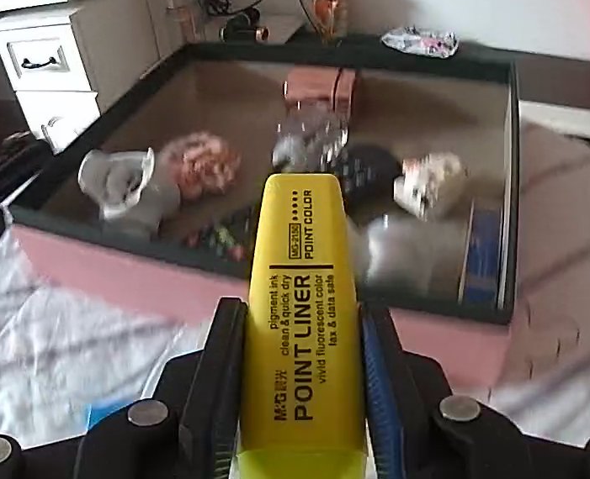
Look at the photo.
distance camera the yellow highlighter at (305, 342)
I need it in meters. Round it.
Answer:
0.11 m
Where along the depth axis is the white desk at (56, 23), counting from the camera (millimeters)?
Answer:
932 mm
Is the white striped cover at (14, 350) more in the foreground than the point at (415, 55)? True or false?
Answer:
true
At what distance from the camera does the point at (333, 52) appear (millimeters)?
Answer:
383 mm
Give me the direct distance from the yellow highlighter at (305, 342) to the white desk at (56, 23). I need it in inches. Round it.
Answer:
42 in
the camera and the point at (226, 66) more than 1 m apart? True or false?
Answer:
false
